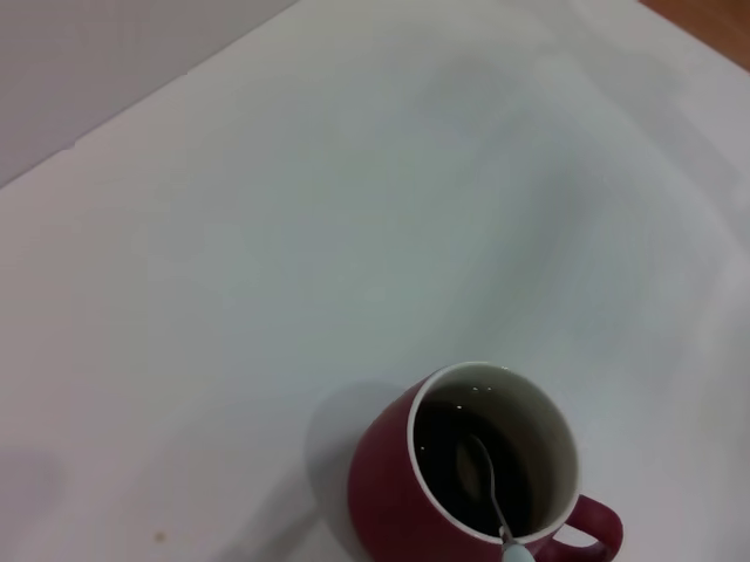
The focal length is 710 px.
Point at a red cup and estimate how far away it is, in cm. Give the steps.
Pixel: (382, 493)
Edges: (352, 462), (578, 462)
Size in pixels = 578 - 352 = 226 px
True size ≈ 10.2 cm
Depth = focal length × true size / size in pixels = 710 × 10.2 / 226 = 32.0 cm
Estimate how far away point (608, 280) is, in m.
0.487
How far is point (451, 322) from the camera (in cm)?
43.2
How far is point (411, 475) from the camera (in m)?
0.277
